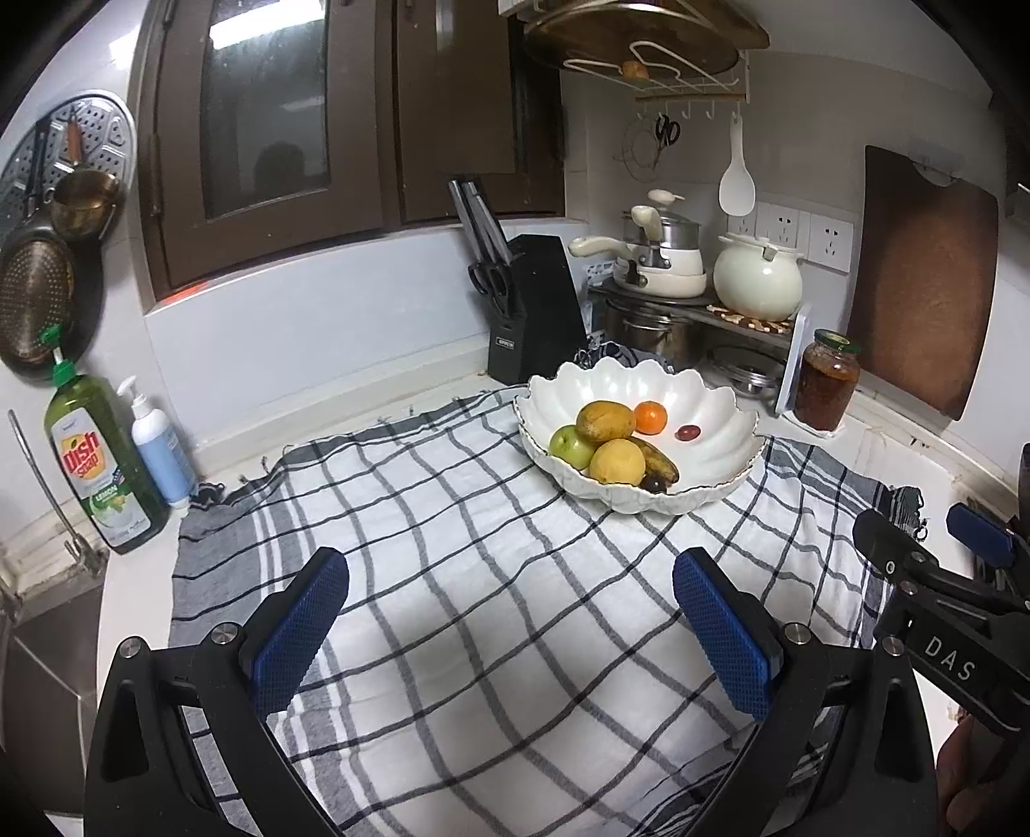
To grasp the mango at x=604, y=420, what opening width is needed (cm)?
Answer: 4.3 centimetres or so.
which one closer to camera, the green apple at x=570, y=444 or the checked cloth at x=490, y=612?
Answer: The checked cloth.
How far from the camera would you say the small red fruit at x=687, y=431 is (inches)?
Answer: Estimated at 18.2 inches.
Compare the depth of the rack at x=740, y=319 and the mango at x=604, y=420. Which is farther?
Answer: The more distant is the rack.
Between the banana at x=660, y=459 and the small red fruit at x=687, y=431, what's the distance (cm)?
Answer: Approximately 10.0 centimetres.
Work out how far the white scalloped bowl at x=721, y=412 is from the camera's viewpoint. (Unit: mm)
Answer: 454 millimetres from the camera.
